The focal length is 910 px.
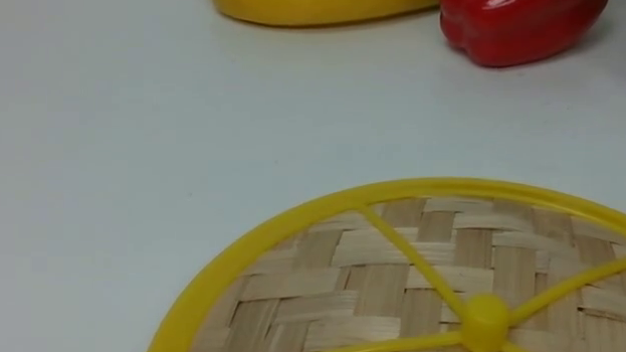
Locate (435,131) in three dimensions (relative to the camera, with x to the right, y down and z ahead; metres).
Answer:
(0.058, -0.021, 0.426)

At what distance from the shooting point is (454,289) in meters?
0.308

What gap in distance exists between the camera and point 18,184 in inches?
15.65

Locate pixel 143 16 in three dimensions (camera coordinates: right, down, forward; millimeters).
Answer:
(-97, -91, 525)

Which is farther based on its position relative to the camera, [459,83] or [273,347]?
[459,83]

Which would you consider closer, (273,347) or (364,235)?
(273,347)

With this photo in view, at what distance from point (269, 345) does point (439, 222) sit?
0.289 ft

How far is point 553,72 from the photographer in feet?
1.539

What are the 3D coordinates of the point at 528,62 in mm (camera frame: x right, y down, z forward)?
(113, -59, 476)

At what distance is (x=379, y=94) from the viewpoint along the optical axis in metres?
0.455

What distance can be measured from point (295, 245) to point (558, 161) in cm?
13.3

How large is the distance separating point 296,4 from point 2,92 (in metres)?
0.159

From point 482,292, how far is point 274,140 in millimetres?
150

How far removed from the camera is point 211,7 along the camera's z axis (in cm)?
53.4

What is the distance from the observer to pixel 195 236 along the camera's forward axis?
367mm

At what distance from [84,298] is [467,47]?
0.237 meters

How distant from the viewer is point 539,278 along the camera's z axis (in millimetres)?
314

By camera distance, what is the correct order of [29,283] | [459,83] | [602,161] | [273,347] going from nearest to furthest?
[273,347], [29,283], [602,161], [459,83]

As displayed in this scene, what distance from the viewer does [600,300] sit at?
30.7 centimetres

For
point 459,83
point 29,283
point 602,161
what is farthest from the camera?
point 459,83

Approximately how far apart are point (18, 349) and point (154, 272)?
2.25 inches

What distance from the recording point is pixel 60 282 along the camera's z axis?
347 millimetres

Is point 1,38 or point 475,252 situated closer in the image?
point 475,252
